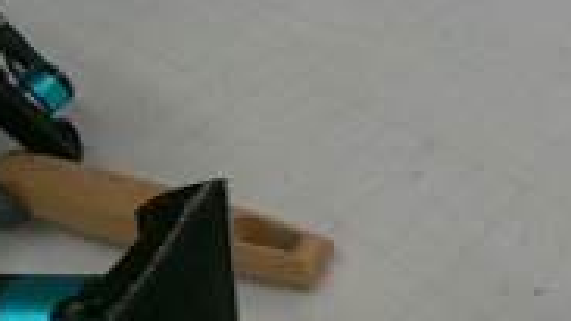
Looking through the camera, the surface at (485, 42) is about 265 mm away.
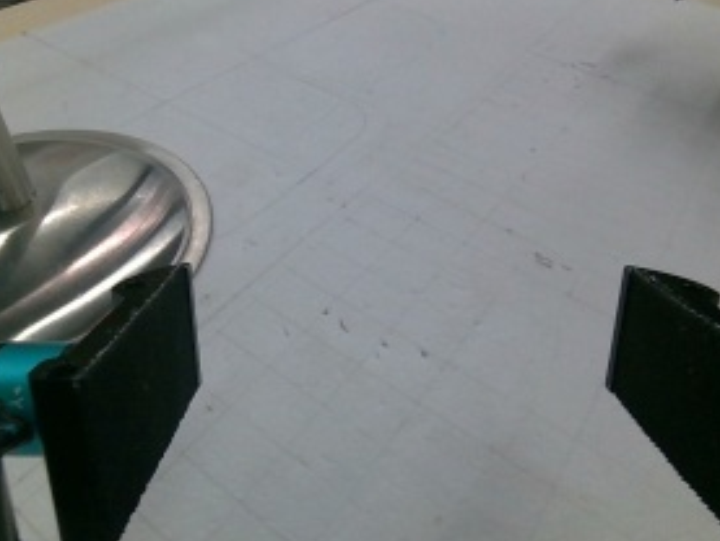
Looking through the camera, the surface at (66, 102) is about 293 mm away.
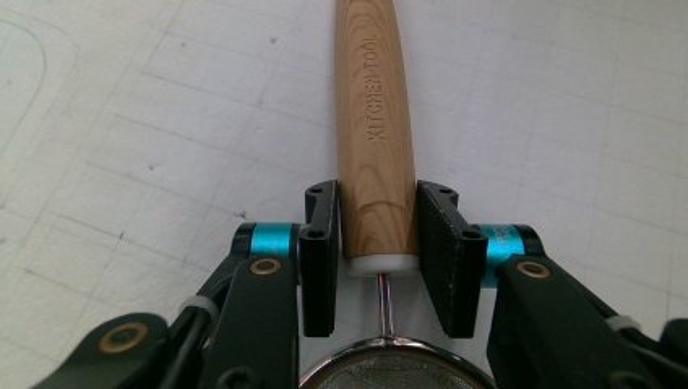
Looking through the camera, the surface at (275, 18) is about 137 mm away.
